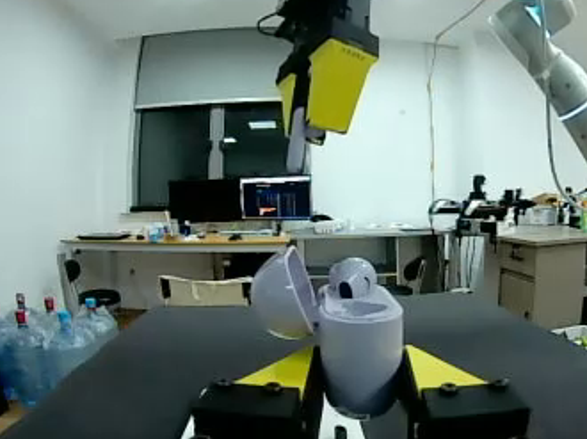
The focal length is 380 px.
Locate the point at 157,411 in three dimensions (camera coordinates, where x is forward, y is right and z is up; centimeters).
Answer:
(33.6, -14.9, -19.7)

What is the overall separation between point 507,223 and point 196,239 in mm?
1939

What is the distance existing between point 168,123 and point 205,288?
2.12 metres

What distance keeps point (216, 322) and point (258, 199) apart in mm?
2139

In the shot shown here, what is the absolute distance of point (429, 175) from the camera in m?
2.97

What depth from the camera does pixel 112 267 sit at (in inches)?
115.21

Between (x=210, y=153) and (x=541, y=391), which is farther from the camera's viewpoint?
(x=210, y=153)

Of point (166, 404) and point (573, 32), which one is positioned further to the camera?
point (573, 32)

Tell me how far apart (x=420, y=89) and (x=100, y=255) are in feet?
10.17

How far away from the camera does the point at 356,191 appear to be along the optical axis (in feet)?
9.80

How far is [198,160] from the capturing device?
315.5cm

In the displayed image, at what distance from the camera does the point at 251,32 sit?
303.5cm

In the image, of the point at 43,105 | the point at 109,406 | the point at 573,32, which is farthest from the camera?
the point at 573,32

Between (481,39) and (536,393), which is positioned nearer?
(536,393)

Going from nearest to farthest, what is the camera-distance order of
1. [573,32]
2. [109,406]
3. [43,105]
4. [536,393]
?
[536,393] → [109,406] → [43,105] → [573,32]

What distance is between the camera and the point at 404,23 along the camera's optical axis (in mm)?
2780

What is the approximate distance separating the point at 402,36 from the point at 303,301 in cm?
348.4

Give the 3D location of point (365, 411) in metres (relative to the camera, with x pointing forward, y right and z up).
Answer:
(0.107, 0.021, -0.062)

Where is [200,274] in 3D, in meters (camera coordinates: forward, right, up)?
(2.919, -0.754, -0.437)

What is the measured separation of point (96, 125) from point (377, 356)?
338.5 centimetres

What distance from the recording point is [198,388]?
0.39 metres

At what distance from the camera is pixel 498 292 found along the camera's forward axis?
1959mm

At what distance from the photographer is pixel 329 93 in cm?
15.7
